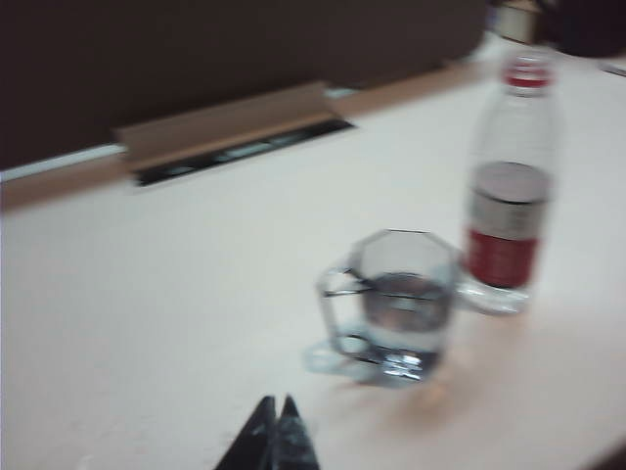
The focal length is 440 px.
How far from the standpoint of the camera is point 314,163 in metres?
0.682

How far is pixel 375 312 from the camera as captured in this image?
32.8 cm

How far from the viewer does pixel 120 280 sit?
49.3 cm

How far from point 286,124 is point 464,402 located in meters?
0.591

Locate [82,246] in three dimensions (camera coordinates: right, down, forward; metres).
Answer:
(-0.294, 0.012, 0.550)

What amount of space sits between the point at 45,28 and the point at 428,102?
2.045ft

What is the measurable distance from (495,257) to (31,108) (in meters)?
0.661

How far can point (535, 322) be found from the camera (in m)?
0.405

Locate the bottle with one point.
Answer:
(510, 202)

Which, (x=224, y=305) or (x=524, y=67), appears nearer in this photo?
(x=524, y=67)

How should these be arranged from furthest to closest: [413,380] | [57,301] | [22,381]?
[57,301] → [22,381] → [413,380]

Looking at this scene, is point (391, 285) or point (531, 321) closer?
point (391, 285)

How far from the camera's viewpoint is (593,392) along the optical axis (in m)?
0.347

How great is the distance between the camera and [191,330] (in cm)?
42.6

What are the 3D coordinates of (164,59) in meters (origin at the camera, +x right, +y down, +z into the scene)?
(-0.243, -0.275, 0.694)

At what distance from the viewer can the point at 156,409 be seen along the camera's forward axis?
0.361m

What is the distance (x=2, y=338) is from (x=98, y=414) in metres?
0.158

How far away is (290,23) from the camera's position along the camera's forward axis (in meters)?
0.758

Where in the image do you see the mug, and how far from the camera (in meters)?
(400, 305), 0.313 meters
